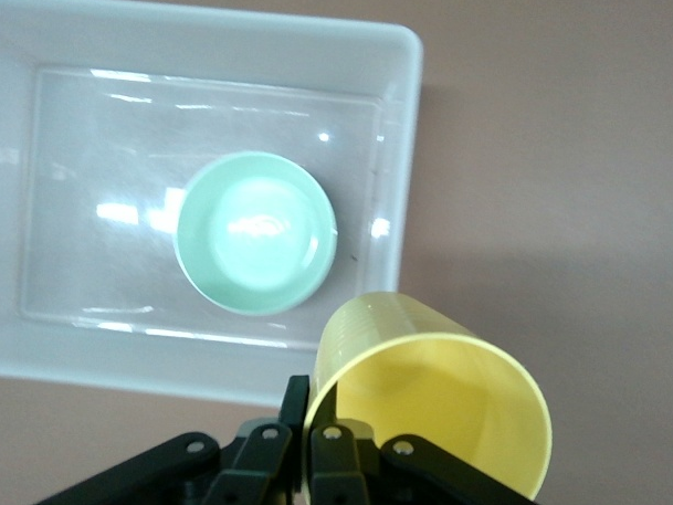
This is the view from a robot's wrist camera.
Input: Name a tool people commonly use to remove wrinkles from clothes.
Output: An iron
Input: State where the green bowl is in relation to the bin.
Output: The green bowl is inside the bin.
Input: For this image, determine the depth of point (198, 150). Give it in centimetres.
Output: 35.8cm.
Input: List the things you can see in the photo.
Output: Plastic bin, green bowl, yellow cup, black gripper
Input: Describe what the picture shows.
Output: A black gripper holds a yellow cup beside a pale plastic bin that has a mint-green bowl in it.
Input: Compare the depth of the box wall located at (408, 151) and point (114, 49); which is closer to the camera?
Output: The box wall located at (408, 151).
